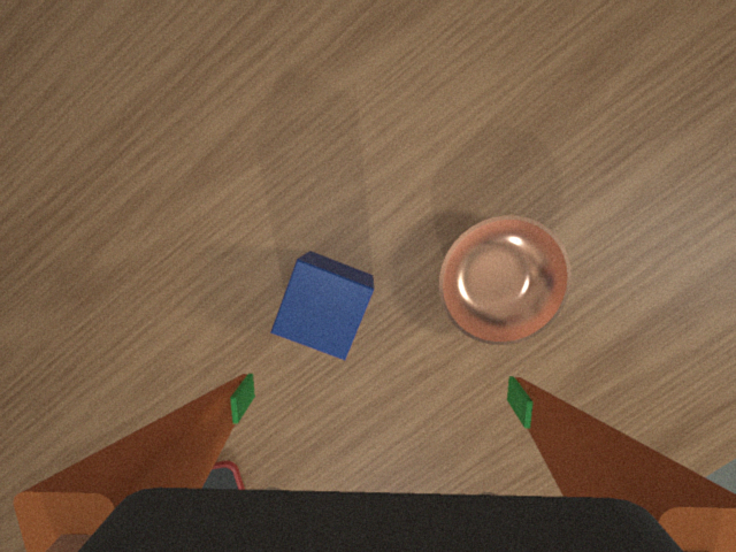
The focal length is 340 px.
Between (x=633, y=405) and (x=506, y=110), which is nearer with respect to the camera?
(x=506, y=110)

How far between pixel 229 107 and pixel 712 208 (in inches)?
15.60

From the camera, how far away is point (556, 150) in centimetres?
27.1

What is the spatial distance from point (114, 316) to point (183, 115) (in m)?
0.179

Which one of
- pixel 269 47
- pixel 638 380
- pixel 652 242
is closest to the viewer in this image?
pixel 269 47

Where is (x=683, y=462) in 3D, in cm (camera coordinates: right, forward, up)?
(29.6, 32.1, -17.5)

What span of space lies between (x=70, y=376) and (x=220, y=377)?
13.3 centimetres

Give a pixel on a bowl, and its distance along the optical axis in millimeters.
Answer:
(505, 280), 286 millimeters

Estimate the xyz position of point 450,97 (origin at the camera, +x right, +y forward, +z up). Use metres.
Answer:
(0.063, 0.264, 0.138)

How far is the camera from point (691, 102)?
10.45 inches

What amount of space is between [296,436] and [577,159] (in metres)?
0.338

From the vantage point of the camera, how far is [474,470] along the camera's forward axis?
1.058ft

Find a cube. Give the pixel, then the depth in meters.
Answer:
(323, 304), 0.235 meters

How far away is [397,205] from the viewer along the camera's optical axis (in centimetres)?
27.9

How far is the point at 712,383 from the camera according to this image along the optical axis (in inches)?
12.09

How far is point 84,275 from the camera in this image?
28.8cm

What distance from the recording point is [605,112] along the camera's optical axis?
26.6 cm

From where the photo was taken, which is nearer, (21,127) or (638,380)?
(21,127)

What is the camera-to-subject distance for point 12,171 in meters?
0.273
